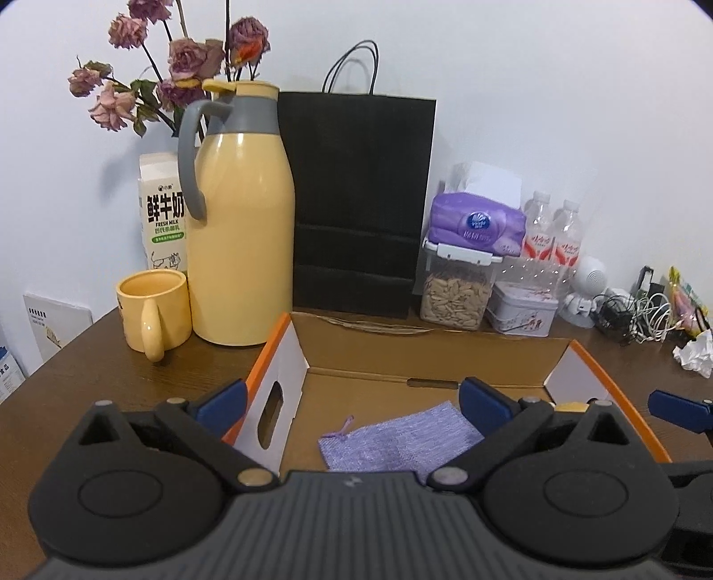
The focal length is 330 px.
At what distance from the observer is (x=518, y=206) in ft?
1.472

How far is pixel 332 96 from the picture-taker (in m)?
0.412

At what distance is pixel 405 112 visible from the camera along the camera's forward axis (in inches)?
15.77

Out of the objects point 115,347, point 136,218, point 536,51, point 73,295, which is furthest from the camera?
point 73,295

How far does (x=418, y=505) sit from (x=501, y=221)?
433 millimetres

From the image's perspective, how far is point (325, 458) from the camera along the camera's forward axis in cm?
24.6

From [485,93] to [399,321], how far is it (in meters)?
0.427

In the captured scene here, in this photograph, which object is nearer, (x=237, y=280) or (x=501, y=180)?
(x=237, y=280)

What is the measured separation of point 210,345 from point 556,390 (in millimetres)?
426

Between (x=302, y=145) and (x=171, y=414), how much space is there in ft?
1.452

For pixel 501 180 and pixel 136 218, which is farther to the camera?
pixel 136 218

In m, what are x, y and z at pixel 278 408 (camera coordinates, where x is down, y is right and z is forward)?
(0.091, -0.062, 0.259)

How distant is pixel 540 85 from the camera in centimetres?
44.7

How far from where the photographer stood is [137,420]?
7.9cm

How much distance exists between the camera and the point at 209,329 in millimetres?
383

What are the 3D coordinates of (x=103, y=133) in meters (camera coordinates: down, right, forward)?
(-0.380, -0.577, 0.532)

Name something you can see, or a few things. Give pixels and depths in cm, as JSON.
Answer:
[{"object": "purple cloth pouch", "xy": [397, 437], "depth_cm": 27.5}, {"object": "small tin", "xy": [522, 315], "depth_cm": 47.6}, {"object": "milk carton", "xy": [163, 210], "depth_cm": 41.9}, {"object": "yellow mug", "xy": [154, 317], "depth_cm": 31.1}, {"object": "black paper bag", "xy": [361, 201], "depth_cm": 46.1}, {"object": "yellow thermos jug", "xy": [241, 223], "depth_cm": 34.0}]

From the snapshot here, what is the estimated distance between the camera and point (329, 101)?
41.5 cm
